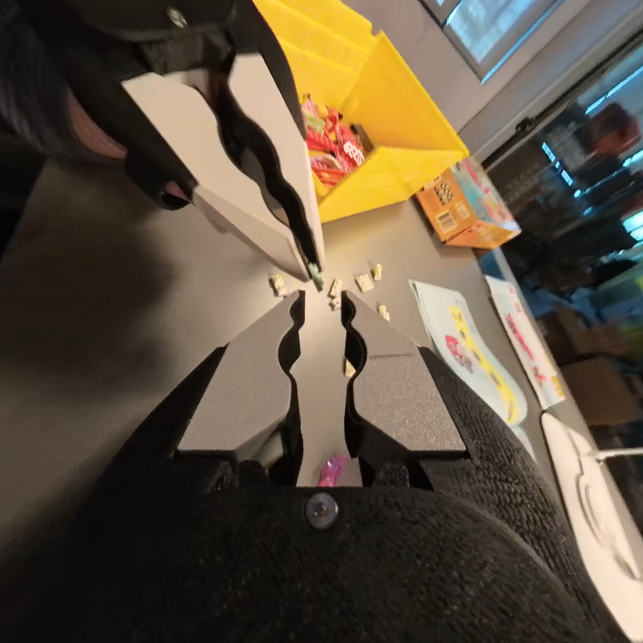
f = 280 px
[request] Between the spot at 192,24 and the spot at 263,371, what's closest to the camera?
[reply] the spot at 263,371
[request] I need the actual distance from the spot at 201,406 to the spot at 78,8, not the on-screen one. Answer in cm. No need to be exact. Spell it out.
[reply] fourteen centimetres
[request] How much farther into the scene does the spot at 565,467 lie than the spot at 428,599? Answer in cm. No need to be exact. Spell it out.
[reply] thirty-three centimetres
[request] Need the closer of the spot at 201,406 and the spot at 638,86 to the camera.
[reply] the spot at 201,406
